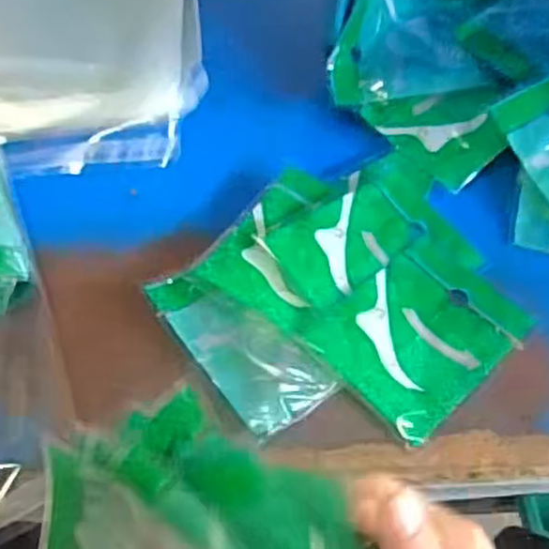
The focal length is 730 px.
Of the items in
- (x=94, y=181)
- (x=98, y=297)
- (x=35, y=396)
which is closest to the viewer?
(x=35, y=396)

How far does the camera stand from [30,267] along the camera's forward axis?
1.615ft

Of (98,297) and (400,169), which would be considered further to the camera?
(400,169)

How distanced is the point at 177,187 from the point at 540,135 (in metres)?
0.284

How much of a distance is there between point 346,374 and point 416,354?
0.167 ft

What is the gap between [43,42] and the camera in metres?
0.964

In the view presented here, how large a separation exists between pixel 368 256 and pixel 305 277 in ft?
0.168

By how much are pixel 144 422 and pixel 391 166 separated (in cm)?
31.5

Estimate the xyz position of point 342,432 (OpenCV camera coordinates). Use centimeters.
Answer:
(4.1, 9.6, 44.3)

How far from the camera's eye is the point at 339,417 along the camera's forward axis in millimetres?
447

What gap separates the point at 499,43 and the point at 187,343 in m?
0.366

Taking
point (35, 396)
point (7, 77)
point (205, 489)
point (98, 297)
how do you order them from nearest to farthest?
point (205, 489) → point (35, 396) → point (98, 297) → point (7, 77)

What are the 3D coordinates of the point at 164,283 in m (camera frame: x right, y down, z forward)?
(-0.074, 0.006, 0.491)

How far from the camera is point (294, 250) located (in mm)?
507

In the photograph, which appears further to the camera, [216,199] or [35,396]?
[216,199]

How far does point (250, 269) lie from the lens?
0.500m

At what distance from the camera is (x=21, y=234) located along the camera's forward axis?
1.654 ft

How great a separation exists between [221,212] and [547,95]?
27.4 centimetres

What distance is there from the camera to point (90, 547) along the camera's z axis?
38.0 cm

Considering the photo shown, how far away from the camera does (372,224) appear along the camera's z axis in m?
0.530

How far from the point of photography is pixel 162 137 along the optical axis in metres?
0.561

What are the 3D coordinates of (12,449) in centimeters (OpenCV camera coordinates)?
(-14.8, 9.9, 41.2)

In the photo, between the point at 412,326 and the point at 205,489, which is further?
the point at 412,326
